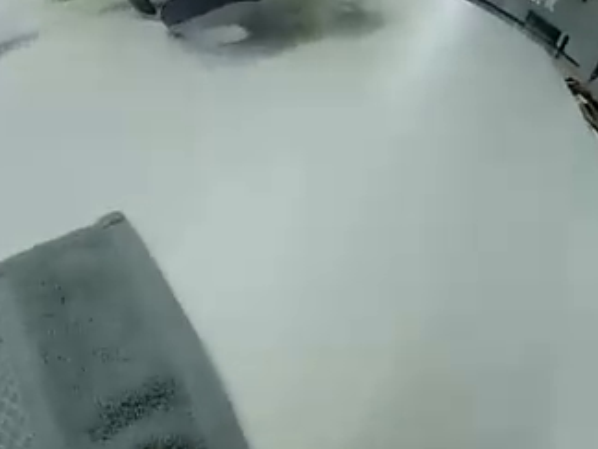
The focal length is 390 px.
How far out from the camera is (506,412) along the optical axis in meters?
0.150

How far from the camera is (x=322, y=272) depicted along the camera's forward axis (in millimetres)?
174

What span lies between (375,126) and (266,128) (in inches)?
3.30

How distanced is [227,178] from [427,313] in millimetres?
119

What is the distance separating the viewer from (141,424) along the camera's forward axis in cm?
10.9

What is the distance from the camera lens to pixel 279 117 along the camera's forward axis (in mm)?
251

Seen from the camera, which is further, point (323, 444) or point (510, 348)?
point (510, 348)

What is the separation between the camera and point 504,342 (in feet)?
0.579

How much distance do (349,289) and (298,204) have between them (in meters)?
0.052

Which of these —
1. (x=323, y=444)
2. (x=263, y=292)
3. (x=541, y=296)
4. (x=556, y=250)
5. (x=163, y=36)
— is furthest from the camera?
(x=163, y=36)

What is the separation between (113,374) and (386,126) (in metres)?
0.241

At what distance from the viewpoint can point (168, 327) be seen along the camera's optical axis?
13.5cm

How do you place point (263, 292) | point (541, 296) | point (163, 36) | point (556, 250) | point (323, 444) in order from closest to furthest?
point (323, 444) < point (263, 292) < point (541, 296) < point (556, 250) < point (163, 36)

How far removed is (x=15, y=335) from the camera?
4.52 inches

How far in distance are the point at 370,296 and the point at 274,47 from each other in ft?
0.843

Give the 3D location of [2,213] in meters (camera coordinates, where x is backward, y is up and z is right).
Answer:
(-0.151, 0.011, -0.142)

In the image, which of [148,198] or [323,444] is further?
[148,198]

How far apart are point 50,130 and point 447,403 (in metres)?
0.257

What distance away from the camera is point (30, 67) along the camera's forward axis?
0.247 metres

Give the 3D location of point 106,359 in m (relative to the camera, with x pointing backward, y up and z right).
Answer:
(-0.120, -0.047, -0.068)

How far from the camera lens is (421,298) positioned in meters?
0.179

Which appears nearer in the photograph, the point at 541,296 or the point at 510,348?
the point at 510,348

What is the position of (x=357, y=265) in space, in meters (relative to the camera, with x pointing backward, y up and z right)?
(-0.182, -0.018, 0.027)
